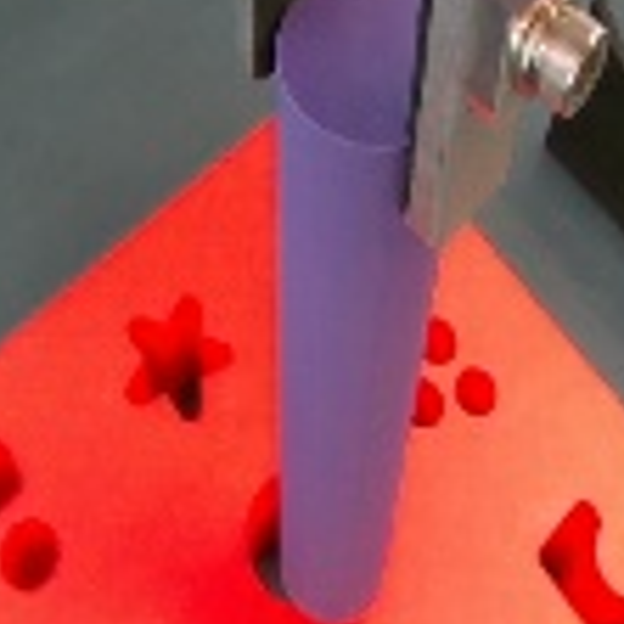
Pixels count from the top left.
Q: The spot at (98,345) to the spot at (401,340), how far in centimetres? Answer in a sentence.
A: The distance of the spot at (98,345) from the spot at (401,340) is about 15.1cm.
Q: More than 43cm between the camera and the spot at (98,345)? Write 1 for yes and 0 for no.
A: 0
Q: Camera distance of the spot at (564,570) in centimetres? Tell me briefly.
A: The camera depth at the spot at (564,570) is 32.4cm.
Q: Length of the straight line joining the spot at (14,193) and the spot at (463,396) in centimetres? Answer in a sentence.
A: The distance of the spot at (14,193) from the spot at (463,396) is about 20.8cm.
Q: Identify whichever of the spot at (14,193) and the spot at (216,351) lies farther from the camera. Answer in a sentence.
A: In terms of distance to the camera, between the spot at (14,193) and the spot at (216,351) the larger belongs to the spot at (14,193).
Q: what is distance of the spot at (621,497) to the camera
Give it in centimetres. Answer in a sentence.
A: Along the camera's viewing axis, the spot at (621,497) is 29.9cm out.
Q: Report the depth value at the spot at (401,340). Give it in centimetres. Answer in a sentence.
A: In this image, the depth of the spot at (401,340) is roughly 19.1cm.
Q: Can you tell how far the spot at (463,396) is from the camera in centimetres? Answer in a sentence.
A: Looking through the camera, the spot at (463,396) is about 32.5cm away.
